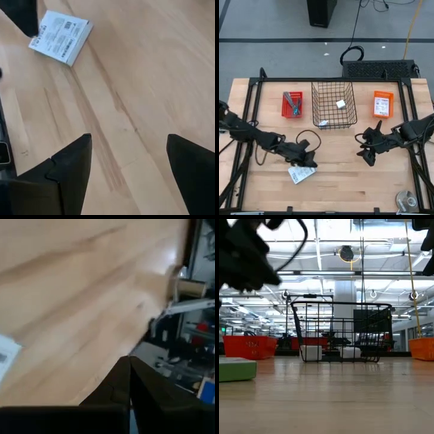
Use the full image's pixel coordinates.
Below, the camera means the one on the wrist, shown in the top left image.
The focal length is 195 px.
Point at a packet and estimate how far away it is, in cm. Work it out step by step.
Location: (60, 36)
Edges: (51, 57), (69, 16)
Size in the image = √((69 - 51)² + (57 - 16)²) = 45 px
Physical size ≈ 8.6 cm
Depth = focal length × physical size / size in the image = 195 × 8.6 / 45 = 37.3 cm
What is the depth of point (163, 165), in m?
0.24
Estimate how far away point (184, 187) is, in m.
0.09
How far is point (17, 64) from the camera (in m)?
0.41
